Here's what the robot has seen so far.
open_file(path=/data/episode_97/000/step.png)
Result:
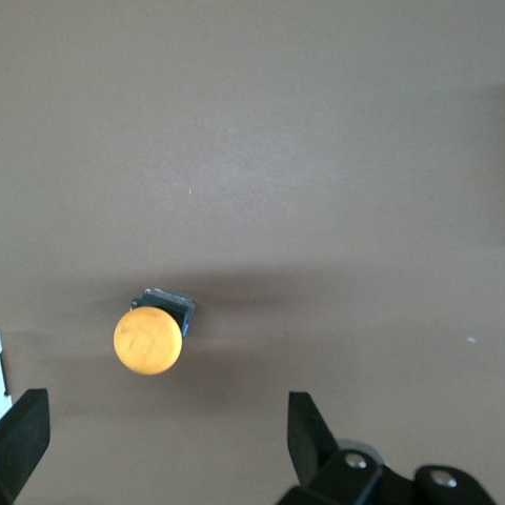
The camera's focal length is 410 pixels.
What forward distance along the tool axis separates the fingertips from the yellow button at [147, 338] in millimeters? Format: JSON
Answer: {"result_mm": 67}
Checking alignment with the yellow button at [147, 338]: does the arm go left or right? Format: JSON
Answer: {"result": "left"}
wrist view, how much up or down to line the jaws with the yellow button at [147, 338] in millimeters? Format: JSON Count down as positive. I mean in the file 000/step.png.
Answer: {"down_mm": -5}
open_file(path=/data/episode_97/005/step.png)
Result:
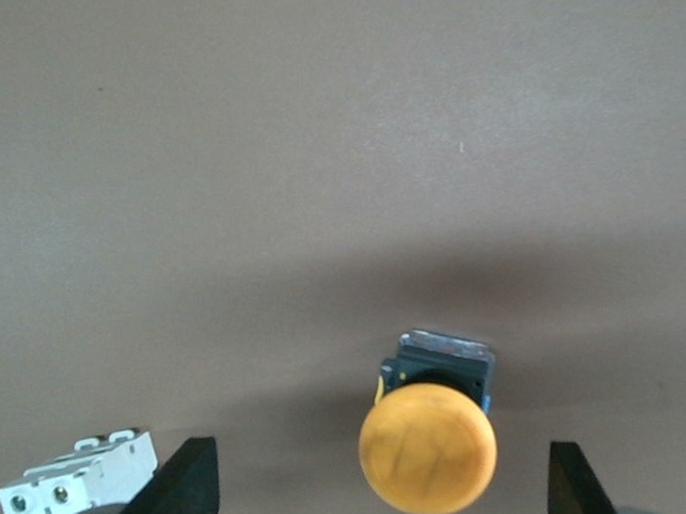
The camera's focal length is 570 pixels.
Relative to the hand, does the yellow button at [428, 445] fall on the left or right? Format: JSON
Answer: {"result": "right"}
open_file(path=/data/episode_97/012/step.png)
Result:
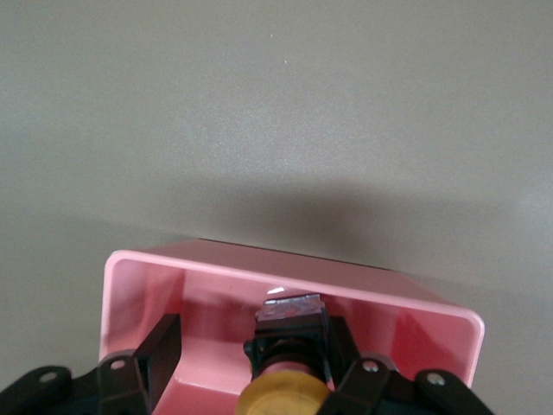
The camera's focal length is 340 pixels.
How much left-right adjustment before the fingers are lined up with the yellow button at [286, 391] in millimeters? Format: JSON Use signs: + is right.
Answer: {"right_mm": 13}
